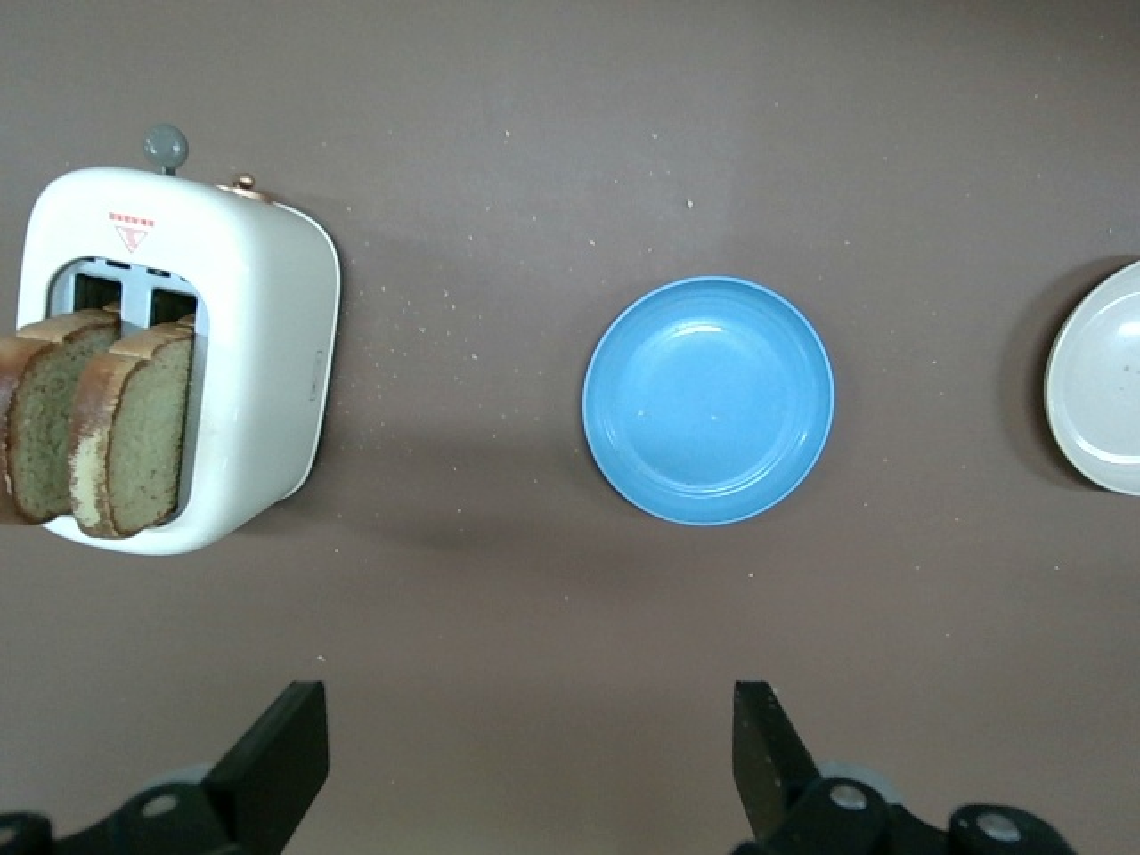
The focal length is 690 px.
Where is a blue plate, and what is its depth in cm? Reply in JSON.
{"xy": [711, 401], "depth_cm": 55.8}
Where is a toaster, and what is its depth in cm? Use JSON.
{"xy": [269, 341], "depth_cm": 41.6}
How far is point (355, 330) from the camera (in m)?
0.55
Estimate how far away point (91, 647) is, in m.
0.59
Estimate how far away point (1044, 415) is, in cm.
57.8
